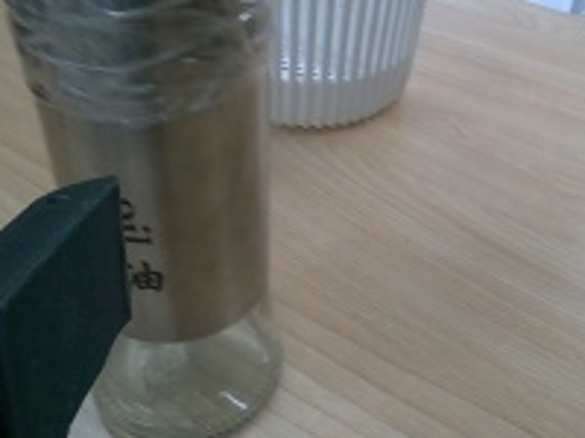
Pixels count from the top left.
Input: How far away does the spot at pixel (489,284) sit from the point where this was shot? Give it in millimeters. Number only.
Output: 258
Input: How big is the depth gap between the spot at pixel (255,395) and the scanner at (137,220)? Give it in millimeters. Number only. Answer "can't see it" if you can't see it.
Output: can't see it
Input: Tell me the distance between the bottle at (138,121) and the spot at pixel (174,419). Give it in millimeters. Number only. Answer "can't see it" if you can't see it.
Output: 109
